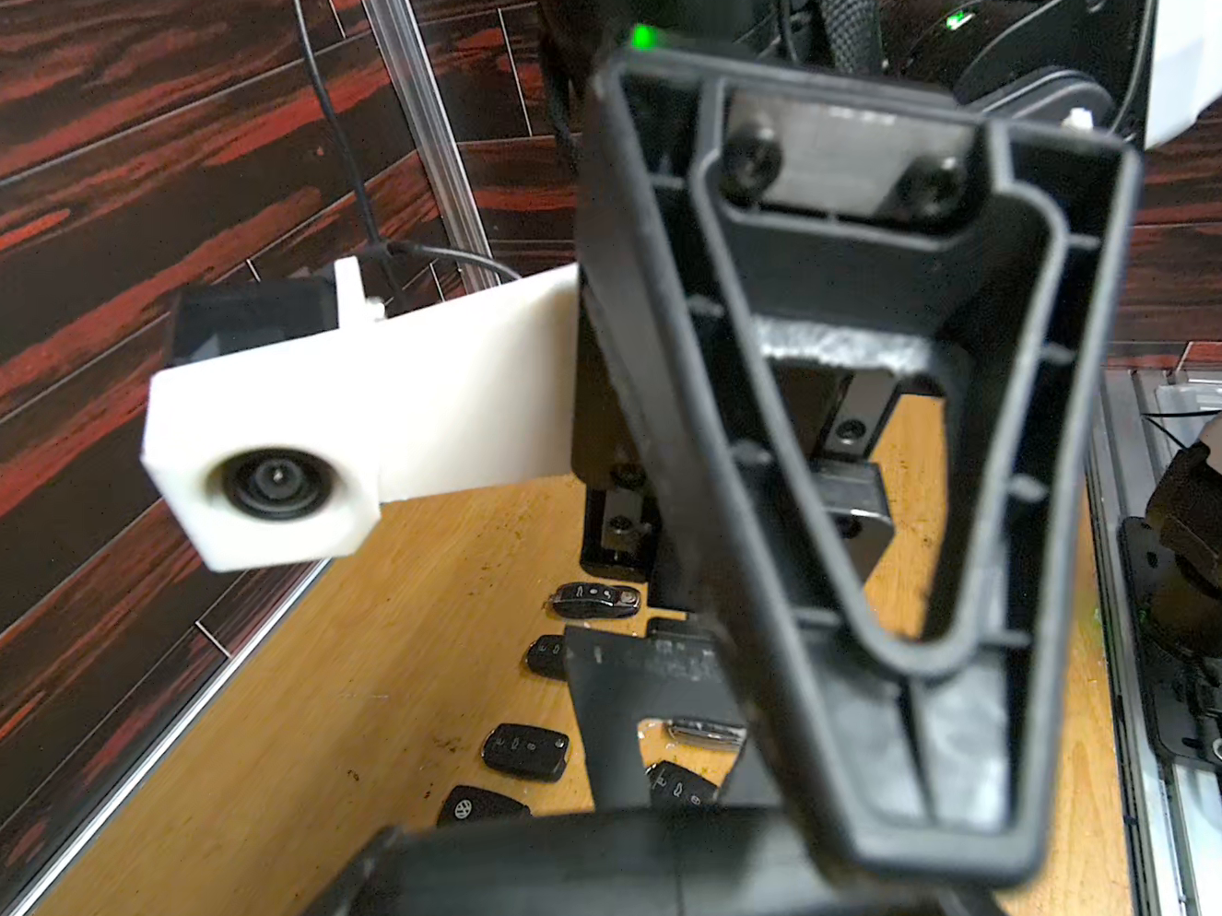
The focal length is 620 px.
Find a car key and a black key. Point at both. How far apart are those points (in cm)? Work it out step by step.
Car key: pixel (580, 600), depth ≈ 54.2 cm
Black key: pixel (524, 750), depth ≈ 46.0 cm
Offset across the image ≈ 9.8 cm
Depth offset = 54.2 - 46.0 = 8.2 cm
Distance = sqrt(offset across the image^2 + depth offset^2) = sqrt(9.8^2 + 8.2^2) = 12.8 cm
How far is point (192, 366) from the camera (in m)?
0.11
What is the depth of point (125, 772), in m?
0.54
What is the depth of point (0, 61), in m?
0.40
